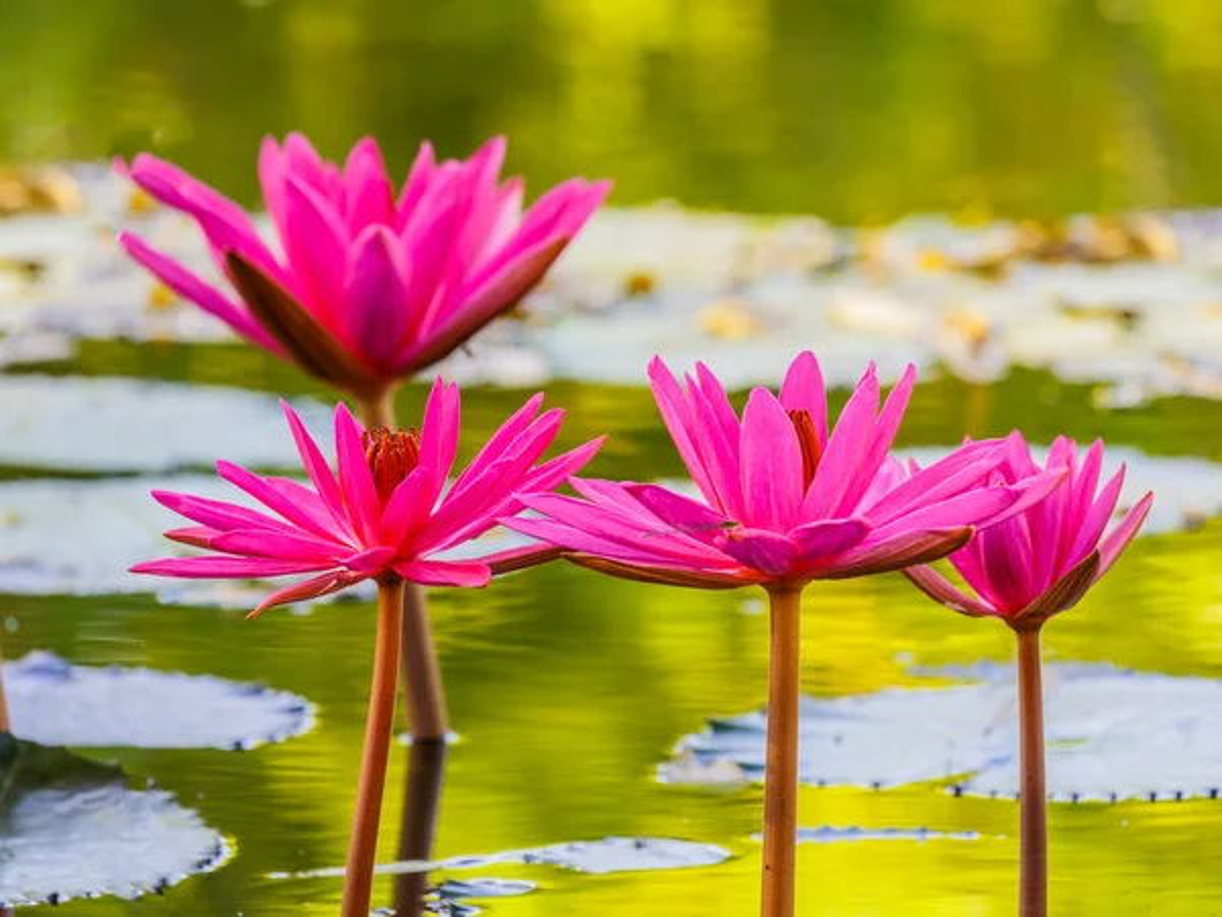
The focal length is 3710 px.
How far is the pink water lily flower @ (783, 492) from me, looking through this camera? ~1.05 metres.
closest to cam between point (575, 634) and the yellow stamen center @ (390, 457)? The yellow stamen center @ (390, 457).
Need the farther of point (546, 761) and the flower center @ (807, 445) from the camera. Point (546, 761).
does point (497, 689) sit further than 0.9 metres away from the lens Yes.
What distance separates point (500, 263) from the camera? ~1.42 metres.
